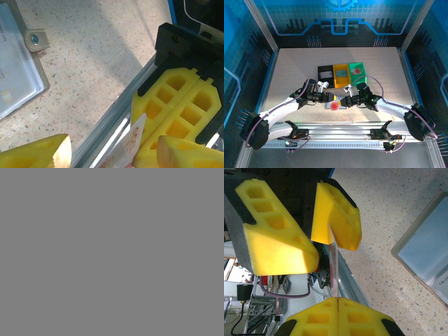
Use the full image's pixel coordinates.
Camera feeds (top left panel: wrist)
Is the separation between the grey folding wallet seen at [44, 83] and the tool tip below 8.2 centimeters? no
